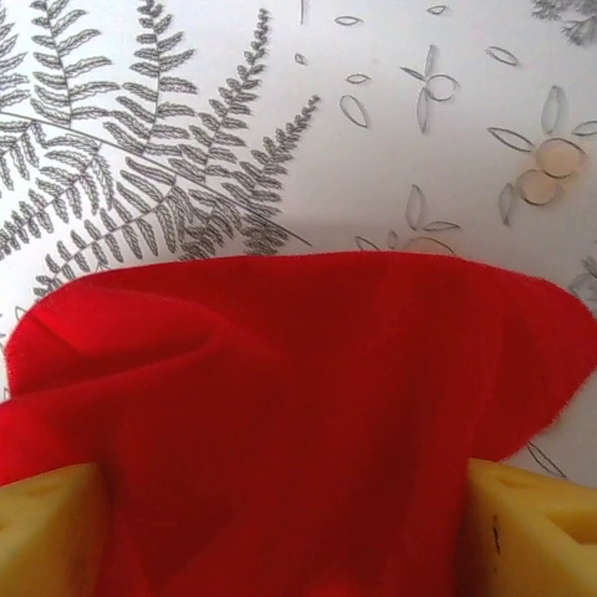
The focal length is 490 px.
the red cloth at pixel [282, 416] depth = 4 inches
